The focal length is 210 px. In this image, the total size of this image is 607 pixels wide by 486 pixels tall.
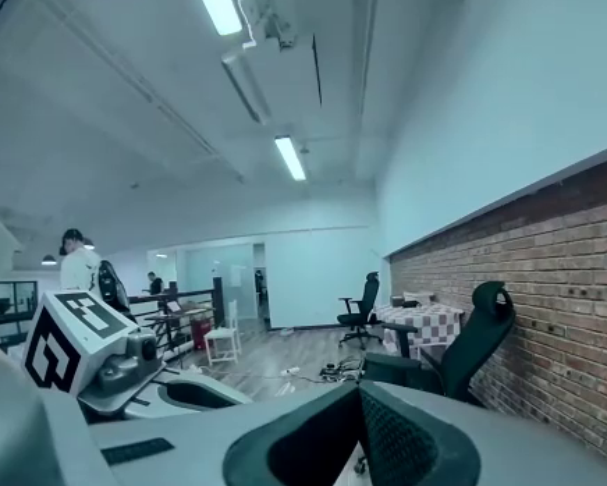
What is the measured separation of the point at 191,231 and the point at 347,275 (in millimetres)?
3669

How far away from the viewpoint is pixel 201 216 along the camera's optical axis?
15.949 feet

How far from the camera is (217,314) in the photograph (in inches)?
162.86

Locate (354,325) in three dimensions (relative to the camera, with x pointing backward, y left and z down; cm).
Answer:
(-292.4, -73.3, 123.6)

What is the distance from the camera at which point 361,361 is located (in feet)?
7.220

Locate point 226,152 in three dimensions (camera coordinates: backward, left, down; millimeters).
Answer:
(-3634, 1358, -1554)

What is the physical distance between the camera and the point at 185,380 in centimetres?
15.5

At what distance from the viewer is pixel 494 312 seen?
599 millimetres

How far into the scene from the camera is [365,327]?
317.6cm

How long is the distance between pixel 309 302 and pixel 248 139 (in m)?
3.092

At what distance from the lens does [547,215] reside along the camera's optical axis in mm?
529

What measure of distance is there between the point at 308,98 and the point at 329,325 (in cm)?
373.0

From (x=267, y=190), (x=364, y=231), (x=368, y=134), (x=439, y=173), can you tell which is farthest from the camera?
(x=267, y=190)

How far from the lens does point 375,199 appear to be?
13.813ft

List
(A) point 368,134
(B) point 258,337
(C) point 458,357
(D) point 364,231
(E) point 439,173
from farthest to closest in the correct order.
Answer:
(D) point 364,231, (B) point 258,337, (A) point 368,134, (E) point 439,173, (C) point 458,357

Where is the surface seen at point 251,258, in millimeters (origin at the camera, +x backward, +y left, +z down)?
(-4722, 1151, 320)

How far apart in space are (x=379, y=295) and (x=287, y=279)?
1.908 metres

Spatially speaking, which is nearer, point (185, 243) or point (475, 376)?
point (475, 376)

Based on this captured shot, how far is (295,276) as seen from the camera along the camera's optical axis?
4.267m

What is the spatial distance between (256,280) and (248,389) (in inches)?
115.69

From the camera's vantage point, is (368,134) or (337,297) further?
(337,297)

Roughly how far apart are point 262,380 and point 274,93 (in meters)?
2.879

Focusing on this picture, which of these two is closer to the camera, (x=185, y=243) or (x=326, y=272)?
(x=326, y=272)
